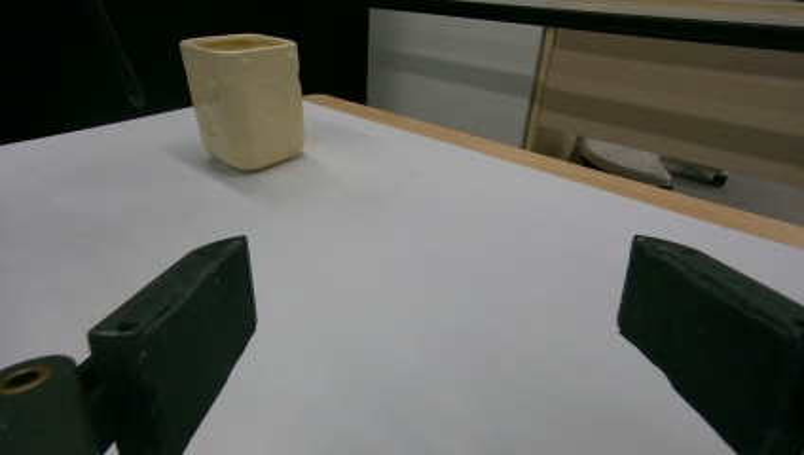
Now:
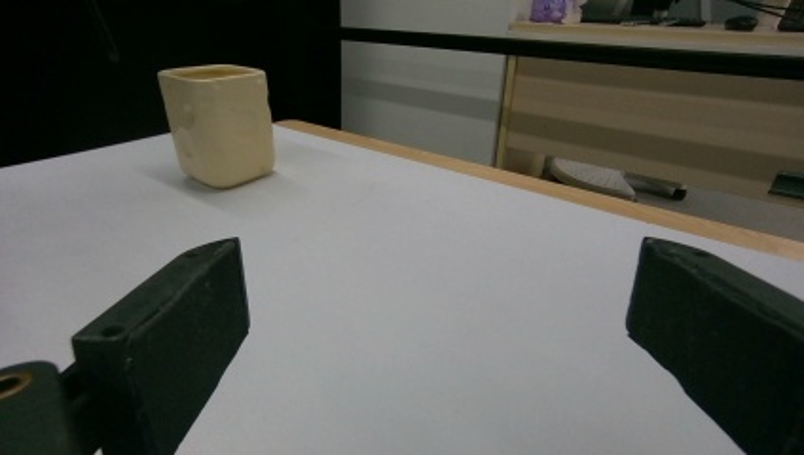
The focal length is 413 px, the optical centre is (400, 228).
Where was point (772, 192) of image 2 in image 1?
out of view
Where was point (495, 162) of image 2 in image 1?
[525, 142]
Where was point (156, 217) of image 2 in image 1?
[178, 202]
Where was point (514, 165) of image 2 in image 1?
[544, 147]
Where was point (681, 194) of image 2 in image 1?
[721, 180]
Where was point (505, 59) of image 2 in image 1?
[543, 31]
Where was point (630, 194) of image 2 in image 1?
[666, 179]
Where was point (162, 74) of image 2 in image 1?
[184, 45]
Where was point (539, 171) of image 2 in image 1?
[569, 152]
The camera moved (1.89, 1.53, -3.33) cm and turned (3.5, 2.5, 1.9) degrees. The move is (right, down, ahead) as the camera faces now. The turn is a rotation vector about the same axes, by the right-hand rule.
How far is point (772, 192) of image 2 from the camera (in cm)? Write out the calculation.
Match in image 1: out of view, so can't triangulate
Estimated depth: about 114.3 cm
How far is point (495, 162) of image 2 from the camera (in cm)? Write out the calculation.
Match in image 1: (525, 142)
Lens distortion: small
With the camera's turn undone = (525, 142) rotated by (-3.5, -2.5, -1.9) degrees = (502, 165)
Parallax in x = 502 - 495 = 7 px, too small to triangulate
Estimated depth: about 158.0 cm
